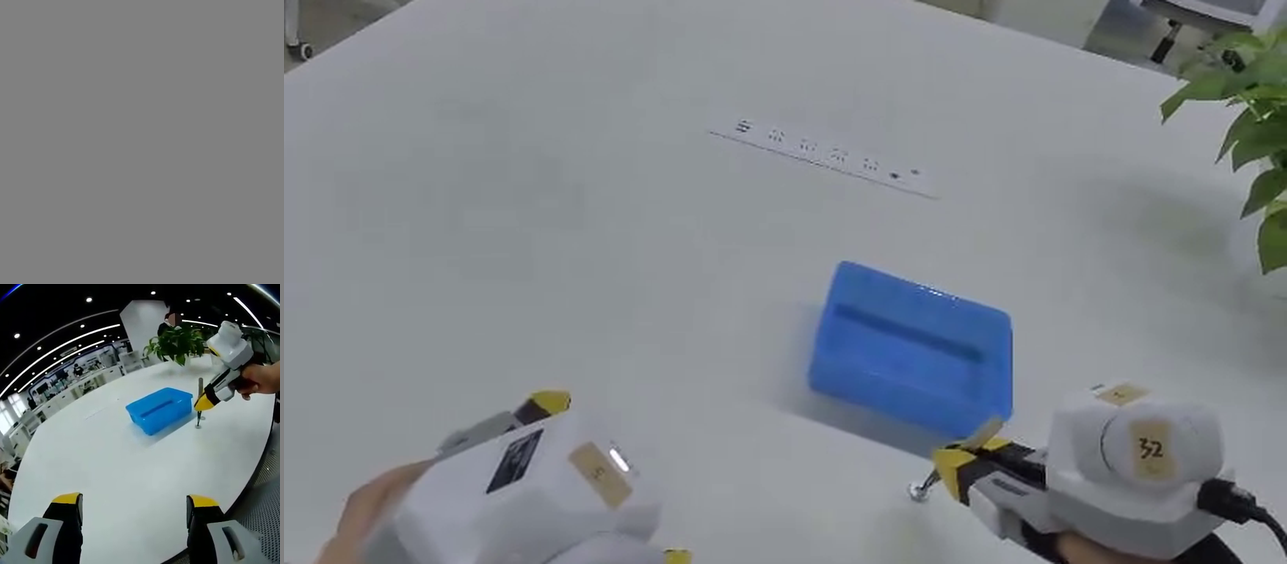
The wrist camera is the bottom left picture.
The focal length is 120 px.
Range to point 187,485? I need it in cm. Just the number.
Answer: 17.9
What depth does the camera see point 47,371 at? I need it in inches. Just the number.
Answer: 148.7
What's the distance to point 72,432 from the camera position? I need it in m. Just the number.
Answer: 0.471
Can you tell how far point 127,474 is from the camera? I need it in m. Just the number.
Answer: 0.233
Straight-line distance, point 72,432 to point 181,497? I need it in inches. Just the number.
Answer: 18.9
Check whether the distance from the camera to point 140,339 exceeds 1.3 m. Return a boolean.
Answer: true
